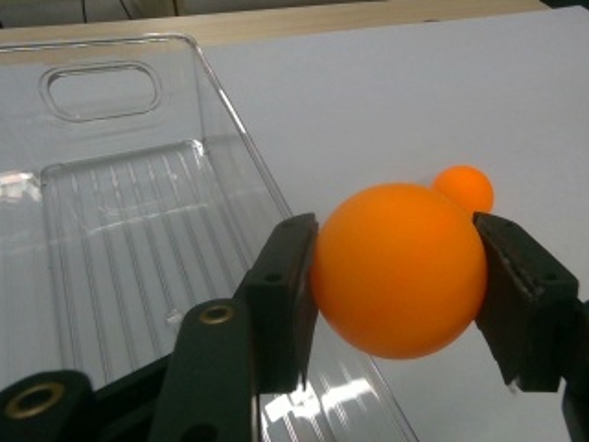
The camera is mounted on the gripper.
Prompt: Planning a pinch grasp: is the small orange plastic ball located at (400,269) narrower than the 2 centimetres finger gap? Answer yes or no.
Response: no

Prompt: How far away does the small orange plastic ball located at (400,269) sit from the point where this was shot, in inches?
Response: I'd say 2.8 inches.

